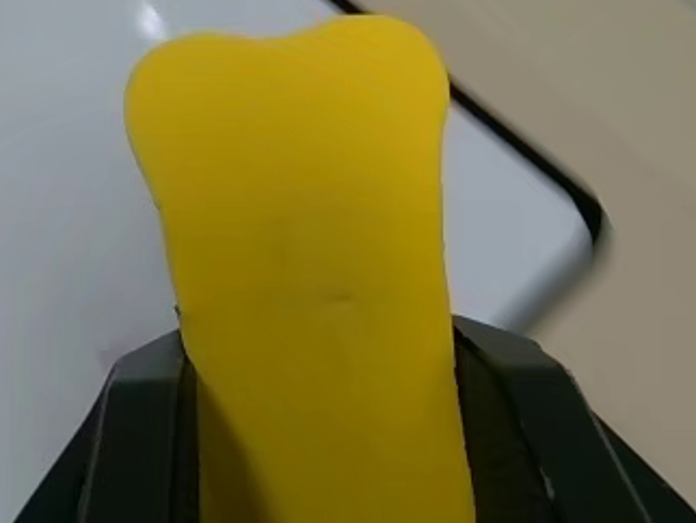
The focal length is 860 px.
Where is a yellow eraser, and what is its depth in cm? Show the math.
Position in the image: (301, 325)
Opposite edges: (183, 340), (450, 312)
Apparent span = sqrt((450 - 183)^2 + (340 - 312)^2) = 268 px
Actual span ≈ 2.7 cm
Depth = focal length * actual span / apparent span = 860 * 2.7 / 268 = 8.7 cm
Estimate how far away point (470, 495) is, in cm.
8.5
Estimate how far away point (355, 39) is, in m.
0.092
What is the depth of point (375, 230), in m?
0.087
